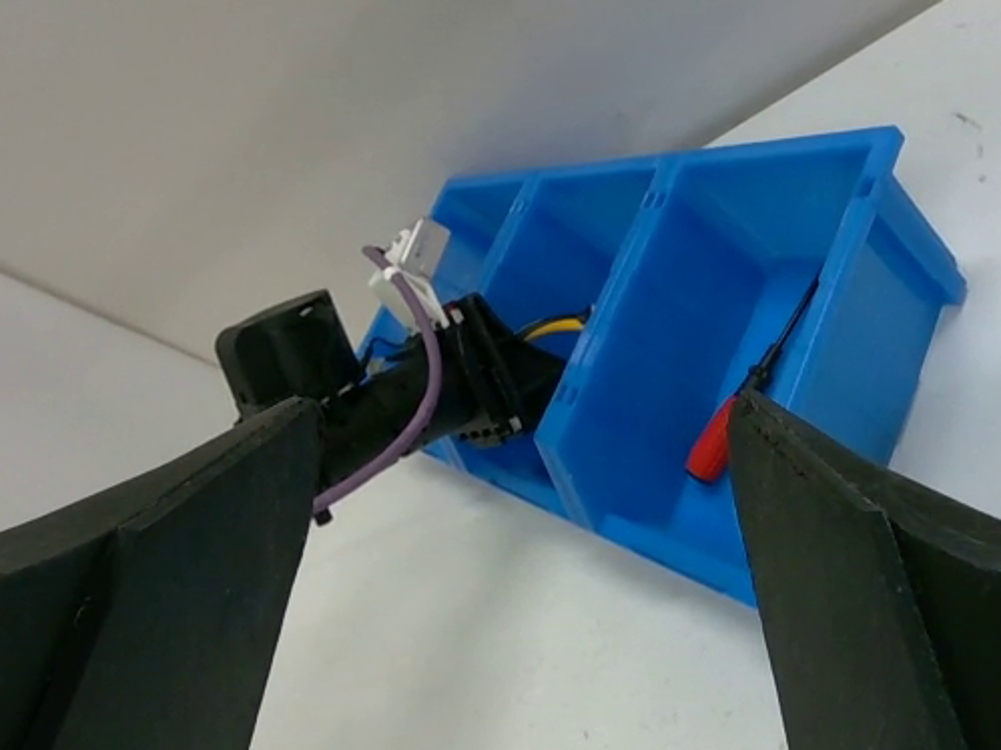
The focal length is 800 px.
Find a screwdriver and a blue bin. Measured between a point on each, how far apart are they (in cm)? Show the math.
Screwdriver: pixel (709, 458), depth ~ 47.4 cm
Blue bin: pixel (695, 251), depth ~ 49.7 cm
Difference in the image plane ~ 12.5 cm
Depth difference = 49.7 - 47.4 = 2.3 cm
Total distance = sqrt(difference in the image plane**2 + depth difference**2) = sqrt(12.5**2 + 2.3**2) = 12.7 cm
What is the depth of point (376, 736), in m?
0.61
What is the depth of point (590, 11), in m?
0.59
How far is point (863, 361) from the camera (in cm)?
38.9
